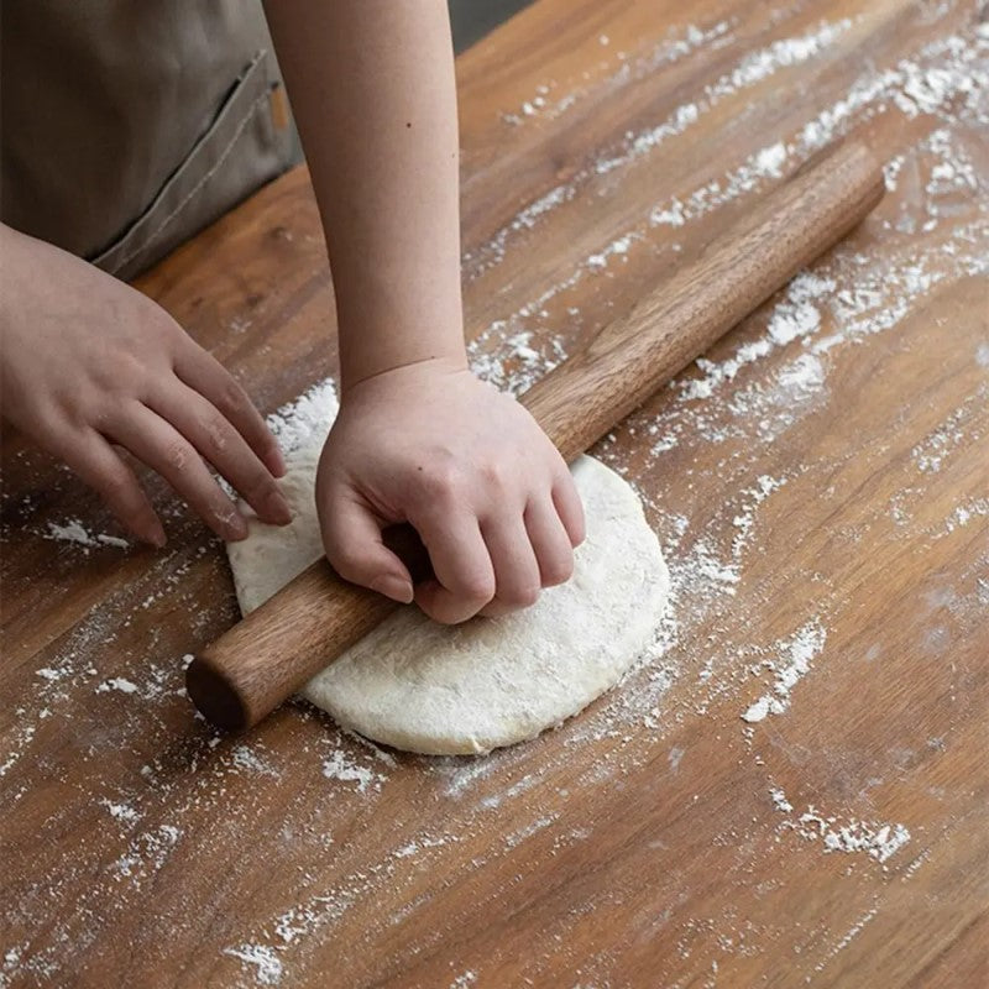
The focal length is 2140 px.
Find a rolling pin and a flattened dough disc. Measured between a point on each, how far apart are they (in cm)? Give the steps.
Rolling pin: at (561, 413), depth ≈ 88.9 cm
Flattened dough disc: at (480, 654), depth ≈ 85.0 cm
Offset across the image ≈ 10.3 cm
Depth offset = 88.9 − 85.0 = 3.9 cm
Distance = √(offset across the image² + depth offset²) = √(10.3² + 3.9²) = 11.0 cm
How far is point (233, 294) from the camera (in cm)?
98.0
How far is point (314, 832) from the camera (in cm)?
80.9
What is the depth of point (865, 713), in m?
0.836
